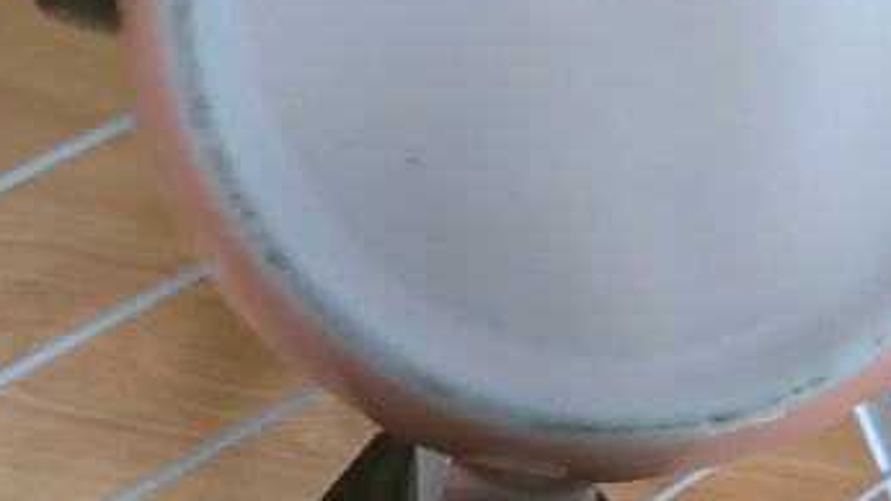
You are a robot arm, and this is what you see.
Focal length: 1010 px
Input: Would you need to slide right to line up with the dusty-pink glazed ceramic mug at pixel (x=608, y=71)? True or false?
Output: true
